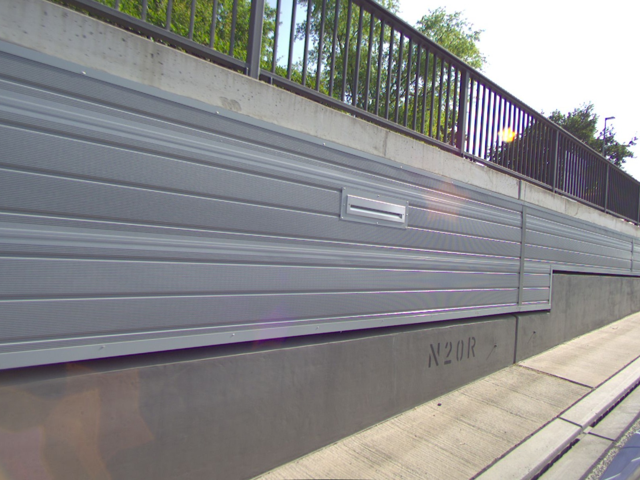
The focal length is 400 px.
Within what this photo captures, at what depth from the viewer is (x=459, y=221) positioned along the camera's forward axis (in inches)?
145

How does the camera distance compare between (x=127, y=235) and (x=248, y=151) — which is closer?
(x=127, y=235)

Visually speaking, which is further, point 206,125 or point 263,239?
point 263,239

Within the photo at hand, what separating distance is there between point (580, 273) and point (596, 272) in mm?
648

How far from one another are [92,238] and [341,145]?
5.40 feet

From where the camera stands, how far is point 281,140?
244 cm

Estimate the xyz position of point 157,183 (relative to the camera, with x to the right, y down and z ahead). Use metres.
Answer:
(-0.80, -0.27, 1.98)

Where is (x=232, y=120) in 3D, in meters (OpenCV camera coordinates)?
(-0.49, -0.64, 2.22)

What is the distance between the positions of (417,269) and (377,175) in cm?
87

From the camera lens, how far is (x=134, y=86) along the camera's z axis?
190 cm

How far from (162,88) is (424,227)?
2299 millimetres

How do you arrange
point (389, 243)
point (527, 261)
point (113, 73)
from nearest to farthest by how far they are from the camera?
point (113, 73) < point (389, 243) < point (527, 261)

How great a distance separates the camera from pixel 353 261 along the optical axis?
2.87m

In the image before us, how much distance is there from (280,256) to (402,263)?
1185 millimetres

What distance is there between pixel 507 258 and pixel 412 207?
5.63 ft

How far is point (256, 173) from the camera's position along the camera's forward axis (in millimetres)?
2335

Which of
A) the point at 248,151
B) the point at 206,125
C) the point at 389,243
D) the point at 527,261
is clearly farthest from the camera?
the point at 527,261

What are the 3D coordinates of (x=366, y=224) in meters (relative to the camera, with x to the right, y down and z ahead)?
(0.34, -0.11, 2.93)

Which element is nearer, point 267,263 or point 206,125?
point 206,125

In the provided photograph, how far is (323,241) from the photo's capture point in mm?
2663

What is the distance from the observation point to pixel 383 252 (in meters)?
3.05

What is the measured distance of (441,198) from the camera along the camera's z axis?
139 inches

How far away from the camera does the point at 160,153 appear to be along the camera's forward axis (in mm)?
2002
